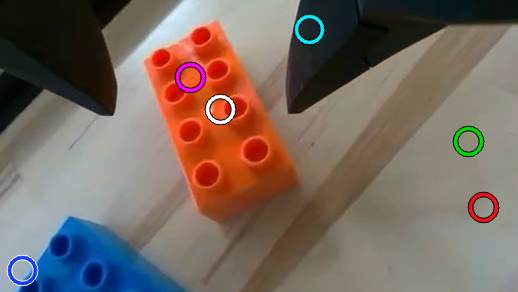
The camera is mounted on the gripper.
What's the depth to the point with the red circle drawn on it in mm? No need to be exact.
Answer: 113 mm
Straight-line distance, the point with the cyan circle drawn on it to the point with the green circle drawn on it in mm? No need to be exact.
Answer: 71 mm
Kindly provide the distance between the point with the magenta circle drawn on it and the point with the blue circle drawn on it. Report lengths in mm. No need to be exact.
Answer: 105 mm
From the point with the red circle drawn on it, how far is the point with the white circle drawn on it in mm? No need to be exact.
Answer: 86 mm
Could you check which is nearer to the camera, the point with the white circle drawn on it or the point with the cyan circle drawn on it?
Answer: the point with the cyan circle drawn on it
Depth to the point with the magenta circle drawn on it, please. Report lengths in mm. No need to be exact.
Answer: 128 mm
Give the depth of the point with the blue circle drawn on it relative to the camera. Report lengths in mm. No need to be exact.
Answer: 139 mm
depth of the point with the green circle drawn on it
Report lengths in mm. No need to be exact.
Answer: 121 mm
